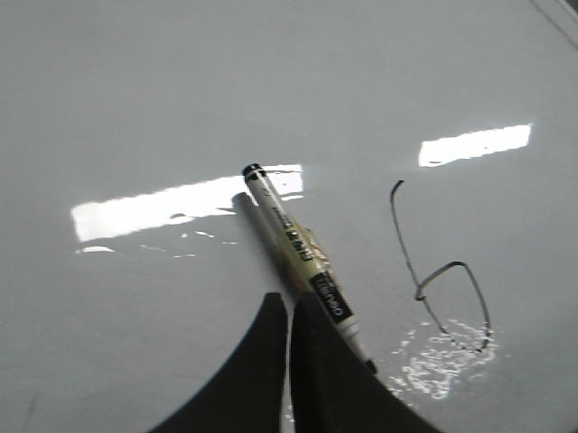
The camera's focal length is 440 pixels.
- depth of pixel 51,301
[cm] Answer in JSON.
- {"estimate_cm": 22.3}
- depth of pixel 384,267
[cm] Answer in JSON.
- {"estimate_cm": 30.3}
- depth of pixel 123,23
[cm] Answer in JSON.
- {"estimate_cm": 32.7}
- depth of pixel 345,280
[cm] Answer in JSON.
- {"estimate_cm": 28.7}
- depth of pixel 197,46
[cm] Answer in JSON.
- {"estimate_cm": 34.3}
